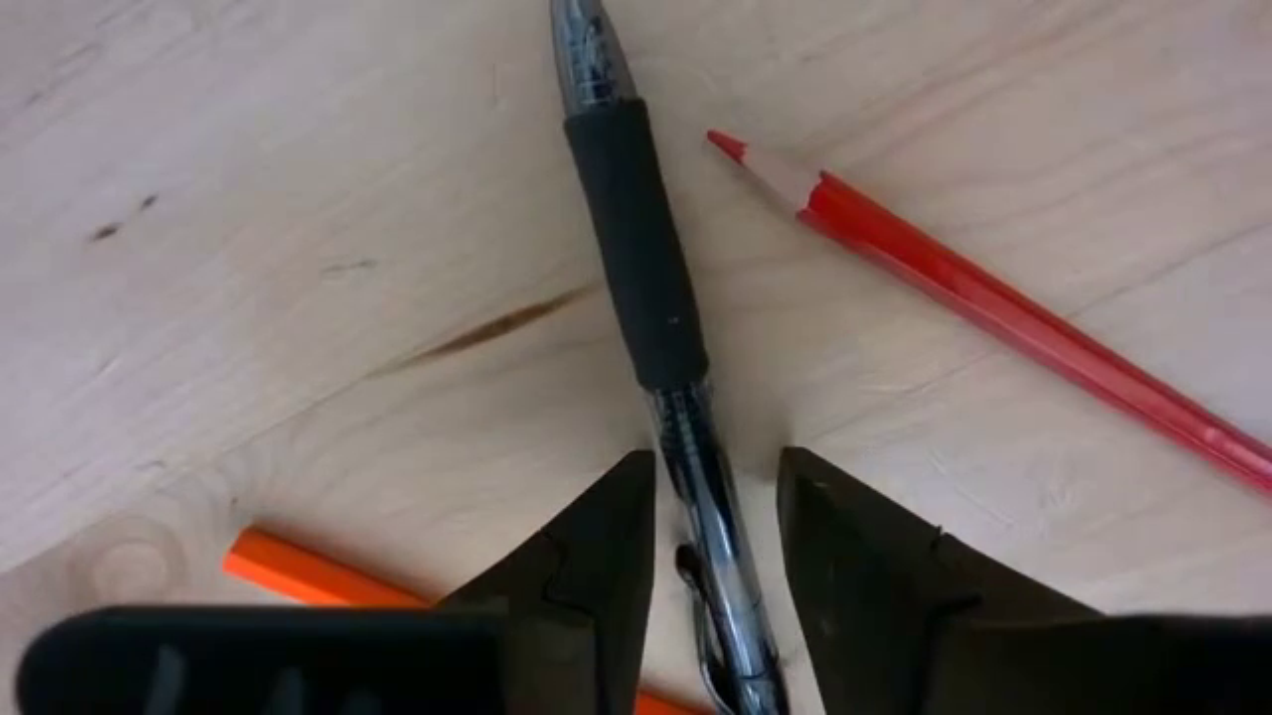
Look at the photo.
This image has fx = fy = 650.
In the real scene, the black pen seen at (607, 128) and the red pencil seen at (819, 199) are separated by 3.2 cm, point to point.
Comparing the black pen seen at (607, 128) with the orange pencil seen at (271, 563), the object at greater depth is the orange pencil.
